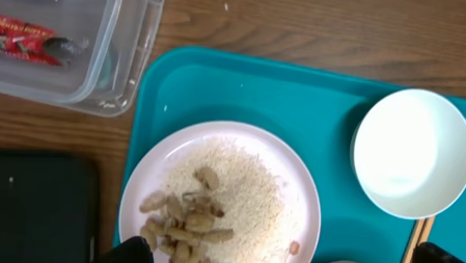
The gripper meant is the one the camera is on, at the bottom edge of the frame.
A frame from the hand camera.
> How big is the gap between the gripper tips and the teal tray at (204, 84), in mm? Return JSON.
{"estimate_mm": 261}
